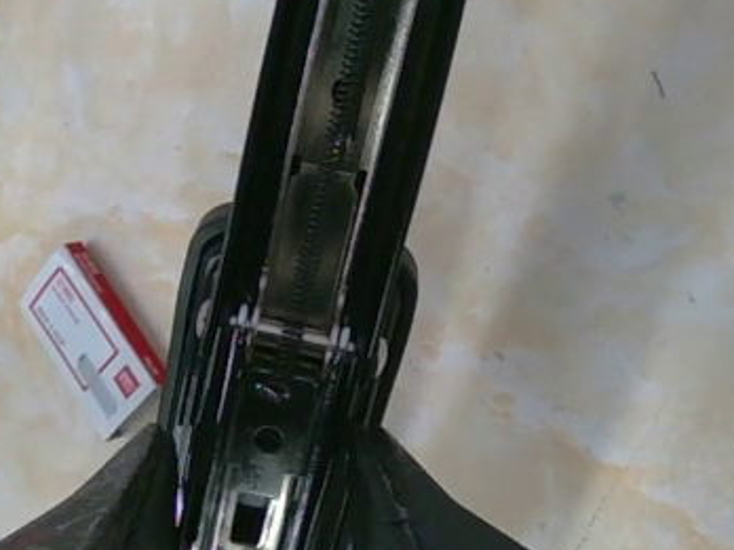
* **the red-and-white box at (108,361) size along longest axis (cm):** 6.8
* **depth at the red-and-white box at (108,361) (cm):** 34.4
